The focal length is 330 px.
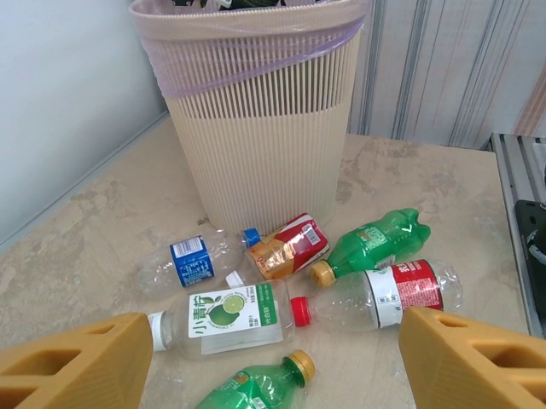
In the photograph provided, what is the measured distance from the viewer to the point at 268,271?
391 millimetres

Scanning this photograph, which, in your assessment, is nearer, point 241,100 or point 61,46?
point 241,100

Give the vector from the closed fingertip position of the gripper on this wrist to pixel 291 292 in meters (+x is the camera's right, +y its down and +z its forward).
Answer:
(0.026, 0.079, 0.322)

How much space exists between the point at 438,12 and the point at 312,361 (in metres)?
0.593

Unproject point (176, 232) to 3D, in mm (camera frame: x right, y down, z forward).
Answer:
(-144, 46, 512)

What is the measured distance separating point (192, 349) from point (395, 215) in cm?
28.9

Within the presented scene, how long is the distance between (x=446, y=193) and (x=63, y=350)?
570mm

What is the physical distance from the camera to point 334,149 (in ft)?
1.328

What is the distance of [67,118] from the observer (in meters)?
0.666

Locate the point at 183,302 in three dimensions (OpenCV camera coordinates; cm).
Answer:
(-9.6, 11.1, 37.0)

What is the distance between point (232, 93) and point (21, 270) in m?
0.408

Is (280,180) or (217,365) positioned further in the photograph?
(280,180)

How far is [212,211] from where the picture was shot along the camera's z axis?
481 mm

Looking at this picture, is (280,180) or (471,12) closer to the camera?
(280,180)

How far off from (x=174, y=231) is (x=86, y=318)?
0.165 meters

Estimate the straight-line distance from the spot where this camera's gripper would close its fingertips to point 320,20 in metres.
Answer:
0.271

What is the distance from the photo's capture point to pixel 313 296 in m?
0.392

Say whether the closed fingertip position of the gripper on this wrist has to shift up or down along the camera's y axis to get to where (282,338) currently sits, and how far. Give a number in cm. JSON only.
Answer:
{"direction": "down", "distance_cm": 11.4}

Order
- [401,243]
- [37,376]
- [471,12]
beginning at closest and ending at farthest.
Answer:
[37,376] < [401,243] < [471,12]

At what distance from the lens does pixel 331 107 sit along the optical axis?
0.357 m

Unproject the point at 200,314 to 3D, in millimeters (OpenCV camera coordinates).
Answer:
(-74, 121, 355)

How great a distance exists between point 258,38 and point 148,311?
33.5cm

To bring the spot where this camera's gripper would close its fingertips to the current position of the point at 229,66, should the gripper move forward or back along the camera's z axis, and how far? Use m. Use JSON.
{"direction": "forward", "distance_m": 0.216}

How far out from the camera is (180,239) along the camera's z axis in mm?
501

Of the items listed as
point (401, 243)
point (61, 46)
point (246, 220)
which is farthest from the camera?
point (61, 46)

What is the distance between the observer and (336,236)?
1.579 ft

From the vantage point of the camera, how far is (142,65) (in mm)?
820
